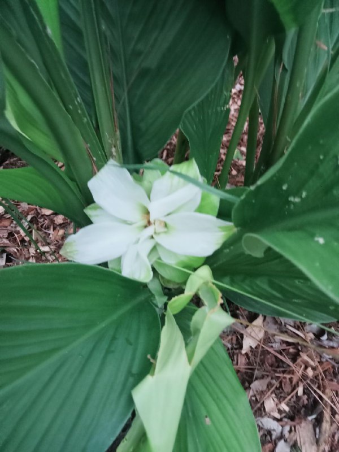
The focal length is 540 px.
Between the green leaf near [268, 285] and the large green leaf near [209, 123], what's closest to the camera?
green leaf
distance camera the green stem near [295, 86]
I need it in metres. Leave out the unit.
0.501
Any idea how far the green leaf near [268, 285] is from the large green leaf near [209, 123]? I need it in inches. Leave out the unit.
7.6
